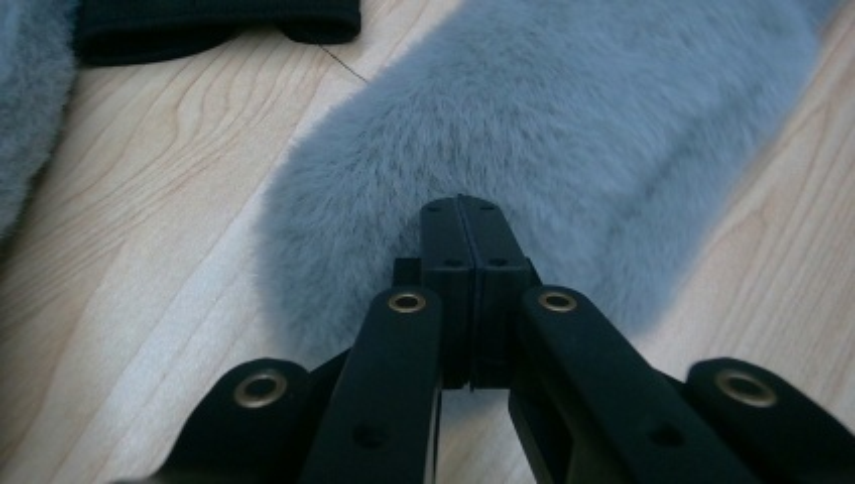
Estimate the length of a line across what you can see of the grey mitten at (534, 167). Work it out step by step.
Actual size ≈ 15.2 cm
Edges: (269, 191), (757, 147)
Apparent size = √((757 - 269)² + (191 - 147)²) = 490 px
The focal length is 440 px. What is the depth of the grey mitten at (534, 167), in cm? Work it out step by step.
Distance = focal length × actual size / apparent size = 440 × 15.2 / 490 = 13.6 cm
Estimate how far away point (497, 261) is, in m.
0.081
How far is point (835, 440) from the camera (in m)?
0.050
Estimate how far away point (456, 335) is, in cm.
8.1
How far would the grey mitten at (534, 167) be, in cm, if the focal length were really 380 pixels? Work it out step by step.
Distance = focal length × actual size / apparent size = 380 × 15.2 / 490 = 11.8 cm
